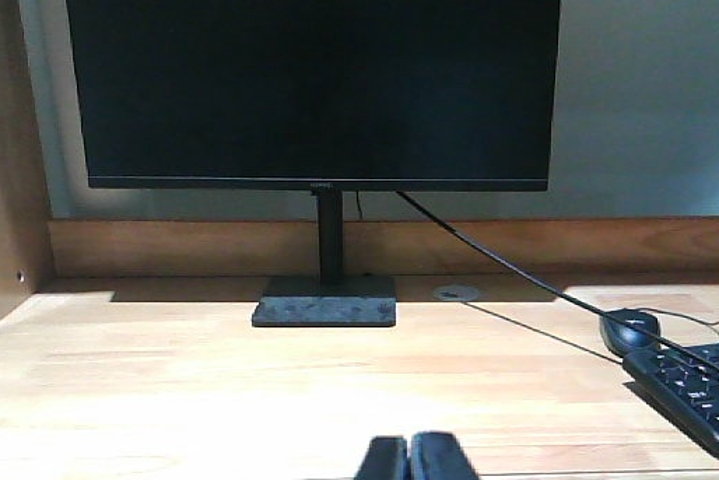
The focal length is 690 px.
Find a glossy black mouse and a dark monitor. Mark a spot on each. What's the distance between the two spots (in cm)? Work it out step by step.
Glossy black mouse: pixel (628, 335), depth ~ 75.2 cm
Dark monitor: pixel (314, 90), depth ~ 78.0 cm
Gap across the image ~ 43.8 cm
Depth gap = 78.0 - 75.2 = 2.8 cm
Distance = sqrt(gap across the image**2 + depth gap**2) = sqrt(43.8**2 + 2.8**2) = 43.9 cm
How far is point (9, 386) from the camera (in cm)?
66.6
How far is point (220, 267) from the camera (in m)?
0.993
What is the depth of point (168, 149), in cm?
79.2
